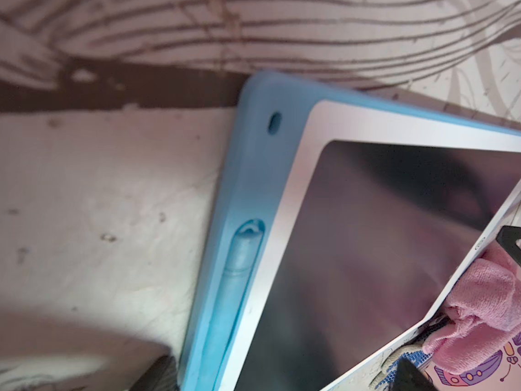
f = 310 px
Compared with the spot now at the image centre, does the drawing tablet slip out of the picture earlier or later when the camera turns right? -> later
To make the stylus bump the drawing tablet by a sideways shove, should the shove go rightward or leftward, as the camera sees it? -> rightward
